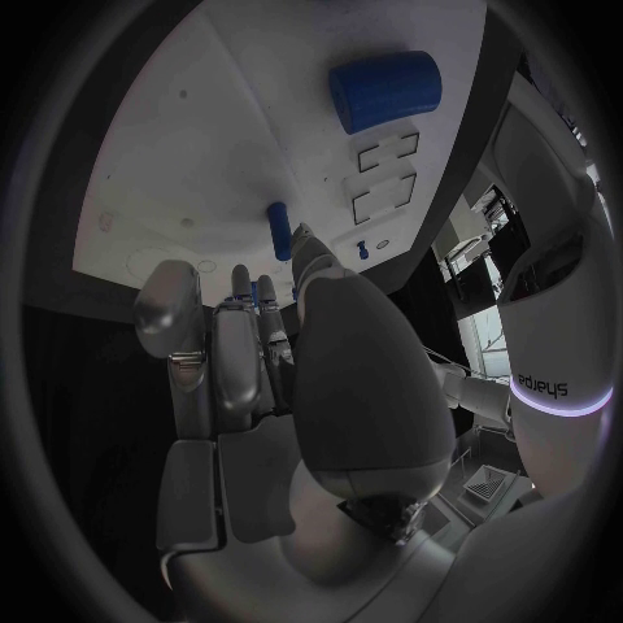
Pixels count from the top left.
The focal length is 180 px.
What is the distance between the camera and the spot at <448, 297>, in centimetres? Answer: 130.6 centimetres
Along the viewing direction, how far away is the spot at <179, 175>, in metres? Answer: 0.076 metres
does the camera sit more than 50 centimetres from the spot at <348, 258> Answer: no
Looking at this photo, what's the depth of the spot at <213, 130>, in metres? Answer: 0.065 metres
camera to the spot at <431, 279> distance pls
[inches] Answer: 53.7 inches
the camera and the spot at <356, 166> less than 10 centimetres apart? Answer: no
